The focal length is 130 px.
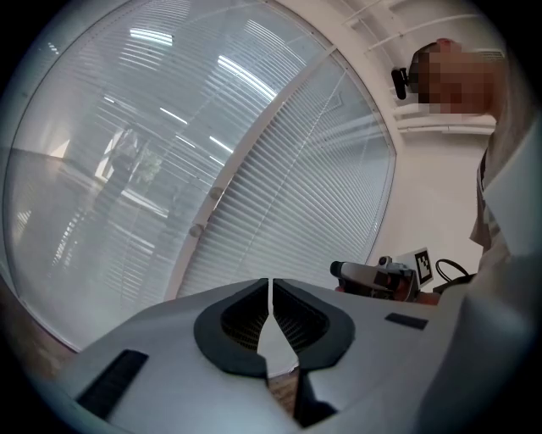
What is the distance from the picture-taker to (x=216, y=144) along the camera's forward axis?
0.976ft

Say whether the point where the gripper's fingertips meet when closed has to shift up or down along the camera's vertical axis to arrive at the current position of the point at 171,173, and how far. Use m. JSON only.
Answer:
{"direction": "up", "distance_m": 0.162}

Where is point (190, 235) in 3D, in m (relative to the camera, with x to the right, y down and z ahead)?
(-0.210, 0.048, 0.303)

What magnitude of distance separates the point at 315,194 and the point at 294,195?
0.11m

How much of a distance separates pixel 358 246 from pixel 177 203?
3.205 ft

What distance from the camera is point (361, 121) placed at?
1.950ft

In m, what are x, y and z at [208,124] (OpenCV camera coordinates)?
(-0.166, -0.248, 0.278)

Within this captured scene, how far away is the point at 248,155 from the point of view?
1.209 ft

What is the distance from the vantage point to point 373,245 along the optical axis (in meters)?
0.85

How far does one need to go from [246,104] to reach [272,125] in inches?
4.37

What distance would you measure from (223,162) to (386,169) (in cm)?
123.0

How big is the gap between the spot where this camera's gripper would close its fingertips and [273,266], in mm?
391

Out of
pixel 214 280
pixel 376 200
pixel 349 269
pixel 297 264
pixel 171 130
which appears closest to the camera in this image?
pixel 349 269

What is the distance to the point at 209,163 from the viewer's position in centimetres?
29.9

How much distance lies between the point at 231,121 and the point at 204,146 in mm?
105

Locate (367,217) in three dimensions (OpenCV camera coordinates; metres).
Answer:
(0.643, 0.003, 0.741)

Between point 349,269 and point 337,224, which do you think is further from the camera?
point 337,224

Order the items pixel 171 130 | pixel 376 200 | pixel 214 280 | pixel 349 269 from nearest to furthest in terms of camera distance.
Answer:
pixel 349 269
pixel 171 130
pixel 214 280
pixel 376 200

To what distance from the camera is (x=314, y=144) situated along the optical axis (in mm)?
469

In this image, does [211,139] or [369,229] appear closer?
[211,139]

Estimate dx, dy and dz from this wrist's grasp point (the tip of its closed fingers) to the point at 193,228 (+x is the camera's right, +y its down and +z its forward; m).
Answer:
(-0.210, -0.023, 0.193)

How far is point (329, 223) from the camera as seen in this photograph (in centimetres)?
57.7

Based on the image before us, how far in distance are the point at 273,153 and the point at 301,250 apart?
399 mm

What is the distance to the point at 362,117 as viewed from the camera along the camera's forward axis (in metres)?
0.59

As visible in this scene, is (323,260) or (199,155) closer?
(199,155)

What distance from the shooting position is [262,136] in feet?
1.24

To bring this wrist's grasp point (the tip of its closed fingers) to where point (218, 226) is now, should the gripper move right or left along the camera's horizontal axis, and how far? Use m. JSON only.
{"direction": "left", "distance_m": 0.163}
